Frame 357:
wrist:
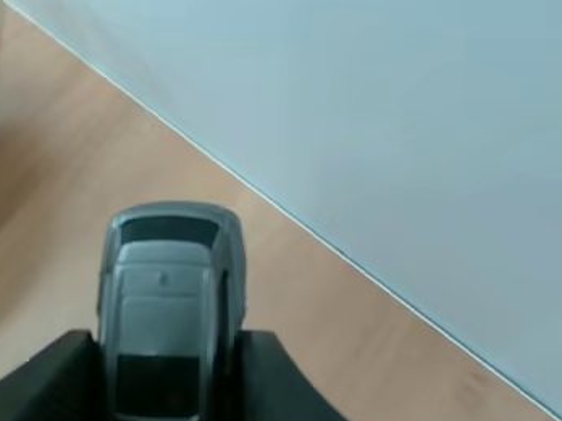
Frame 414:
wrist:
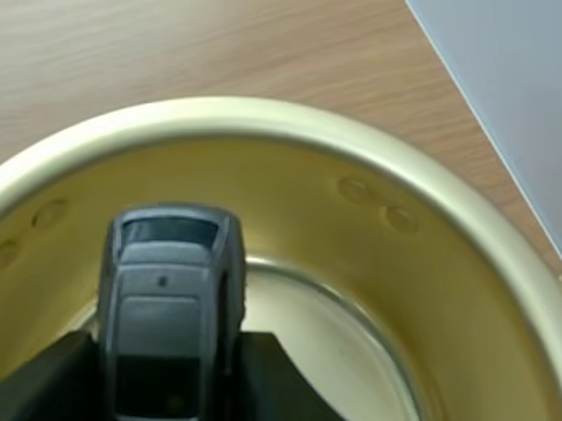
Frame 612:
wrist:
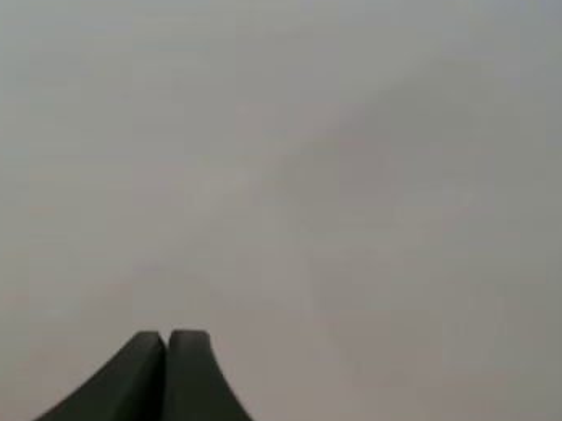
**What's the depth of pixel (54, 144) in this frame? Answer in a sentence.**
By my estimate, pixel (54, 144) is 29.9 centimeters from the camera.

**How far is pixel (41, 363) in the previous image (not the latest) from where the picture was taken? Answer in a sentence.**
Along the camera's viewing axis, pixel (41, 363) in the previous image (not the latest) is 9.8 centimeters out.

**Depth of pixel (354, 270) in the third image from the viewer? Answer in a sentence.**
The image puts pixel (354, 270) in the third image at a depth of 29.9 centimeters.

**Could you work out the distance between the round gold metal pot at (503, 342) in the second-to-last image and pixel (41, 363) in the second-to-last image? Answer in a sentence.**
Measured point to point, the round gold metal pot at (503, 342) in the second-to-last image and pixel (41, 363) in the second-to-last image are 10.0 centimeters apart.

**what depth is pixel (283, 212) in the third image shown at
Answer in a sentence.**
Along the camera's viewing axis, pixel (283, 212) in the third image shown is 28.9 centimeters out.

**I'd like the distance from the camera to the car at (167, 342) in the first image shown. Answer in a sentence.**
The car at (167, 342) in the first image shown appears at a camera distance of 10.0 centimeters.

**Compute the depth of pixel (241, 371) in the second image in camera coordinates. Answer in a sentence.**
Relative to the camera, pixel (241, 371) in the second image sits at a depth of 10.4 centimeters.

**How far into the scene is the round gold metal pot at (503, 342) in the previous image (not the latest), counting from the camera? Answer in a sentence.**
The depth at the round gold metal pot at (503, 342) in the previous image (not the latest) is 14.6 centimeters.

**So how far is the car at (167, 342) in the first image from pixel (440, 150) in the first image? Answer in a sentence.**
The real-world distance between the car at (167, 342) in the first image and pixel (440, 150) in the first image is approximately 11.1 centimeters.

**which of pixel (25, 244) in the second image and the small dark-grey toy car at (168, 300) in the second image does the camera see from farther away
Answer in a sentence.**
Ranking pixel (25, 244) in the second image and the small dark-grey toy car at (168, 300) in the second image by depth, the farther comes out as pixel (25, 244) in the second image.

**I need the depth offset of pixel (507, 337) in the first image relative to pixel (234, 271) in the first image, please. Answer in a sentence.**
Compared with pixel (234, 271) in the first image, pixel (507, 337) in the first image is farther from the lens by 12.8 centimeters.

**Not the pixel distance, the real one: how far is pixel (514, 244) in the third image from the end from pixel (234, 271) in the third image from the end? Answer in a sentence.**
Measured point to point, pixel (514, 244) in the third image from the end and pixel (234, 271) in the third image from the end are 11.0 centimeters apart.

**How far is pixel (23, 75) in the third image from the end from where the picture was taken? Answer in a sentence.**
The estimated depth of pixel (23, 75) in the third image from the end from the camera is 32.9 centimeters.

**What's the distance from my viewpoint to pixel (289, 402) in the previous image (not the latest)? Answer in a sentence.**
In camera coordinates, pixel (289, 402) in the previous image (not the latest) has a depth of 8.6 centimeters.

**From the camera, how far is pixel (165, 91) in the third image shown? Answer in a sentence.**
The depth at pixel (165, 91) in the third image shown is 26.6 centimeters.

